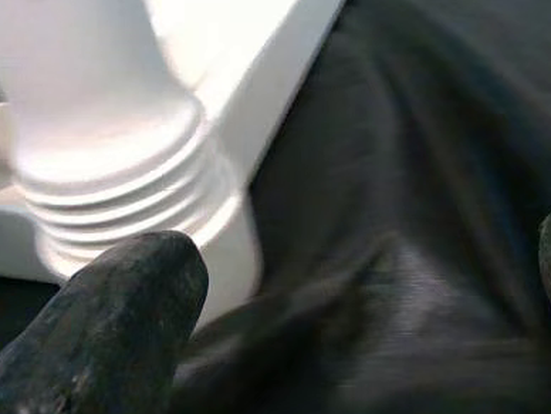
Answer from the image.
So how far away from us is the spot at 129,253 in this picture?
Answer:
~0.086 m
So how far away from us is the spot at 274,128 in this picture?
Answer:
~0.225 m
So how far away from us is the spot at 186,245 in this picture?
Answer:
~0.098 m
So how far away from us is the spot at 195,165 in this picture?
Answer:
~0.132 m
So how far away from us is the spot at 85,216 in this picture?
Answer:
~0.126 m
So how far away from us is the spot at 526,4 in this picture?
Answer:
~0.274 m
